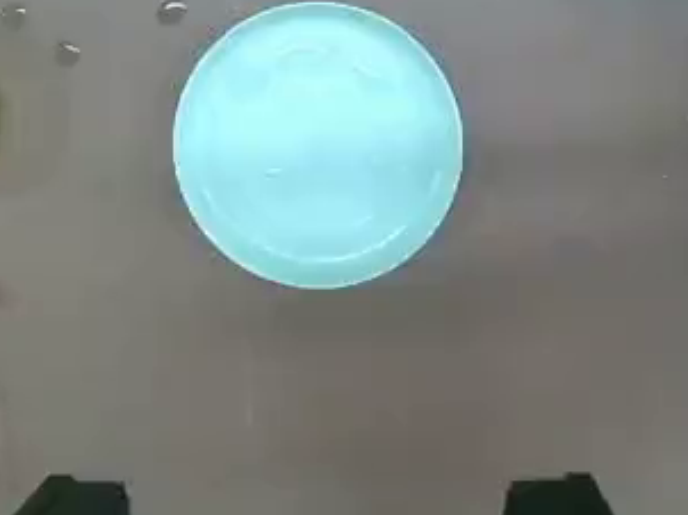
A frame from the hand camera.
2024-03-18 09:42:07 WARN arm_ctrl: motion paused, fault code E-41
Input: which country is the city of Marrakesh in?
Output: Marrakesh is in Morocco.
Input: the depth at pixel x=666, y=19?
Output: 553 millimeters
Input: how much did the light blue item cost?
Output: Can't tell its price from a photo.
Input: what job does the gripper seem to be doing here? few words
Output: Probably picking up tableware
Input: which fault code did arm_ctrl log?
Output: It logged fault code E-41.
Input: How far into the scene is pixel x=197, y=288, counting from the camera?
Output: 604 millimeters
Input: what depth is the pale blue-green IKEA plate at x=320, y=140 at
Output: 573 millimeters
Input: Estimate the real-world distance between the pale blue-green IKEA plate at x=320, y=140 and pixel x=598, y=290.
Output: 216 millimeters
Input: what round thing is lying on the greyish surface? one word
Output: Plate
